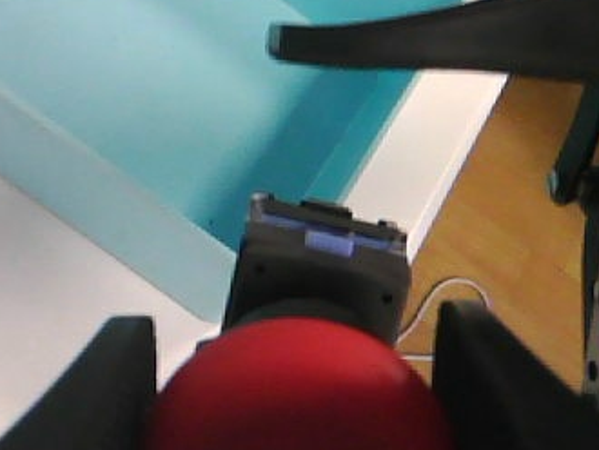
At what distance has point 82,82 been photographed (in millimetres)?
523

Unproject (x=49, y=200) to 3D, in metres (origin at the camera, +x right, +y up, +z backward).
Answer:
(-0.134, 0.014, -0.485)

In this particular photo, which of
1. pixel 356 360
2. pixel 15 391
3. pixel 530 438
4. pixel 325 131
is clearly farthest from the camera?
pixel 325 131

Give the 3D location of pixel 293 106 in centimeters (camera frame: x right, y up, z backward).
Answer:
(-0.4, 7.7, -57.4)

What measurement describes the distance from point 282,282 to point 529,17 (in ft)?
0.212

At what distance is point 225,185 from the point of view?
536 mm

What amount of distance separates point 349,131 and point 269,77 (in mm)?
65

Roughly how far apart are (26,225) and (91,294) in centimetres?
5.2

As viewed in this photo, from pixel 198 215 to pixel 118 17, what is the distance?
0.452ft

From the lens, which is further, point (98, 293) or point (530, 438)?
point (98, 293)

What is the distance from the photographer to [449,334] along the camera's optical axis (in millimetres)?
115

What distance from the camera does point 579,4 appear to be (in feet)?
0.507

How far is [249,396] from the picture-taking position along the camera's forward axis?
103 mm

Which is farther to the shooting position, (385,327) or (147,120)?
(147,120)

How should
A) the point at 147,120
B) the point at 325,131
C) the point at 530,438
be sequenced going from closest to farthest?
the point at 530,438, the point at 147,120, the point at 325,131

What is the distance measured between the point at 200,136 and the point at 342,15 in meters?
0.132

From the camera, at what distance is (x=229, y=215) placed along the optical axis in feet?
1.735

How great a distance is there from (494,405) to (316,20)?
1.738ft

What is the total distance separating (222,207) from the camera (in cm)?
52.9

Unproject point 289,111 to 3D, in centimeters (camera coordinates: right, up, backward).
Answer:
(-0.7, 7.3, -57.2)

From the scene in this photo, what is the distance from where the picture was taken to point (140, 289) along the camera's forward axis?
19.77 inches

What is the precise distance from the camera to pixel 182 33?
1.847 feet

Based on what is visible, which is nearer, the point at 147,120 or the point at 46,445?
the point at 46,445
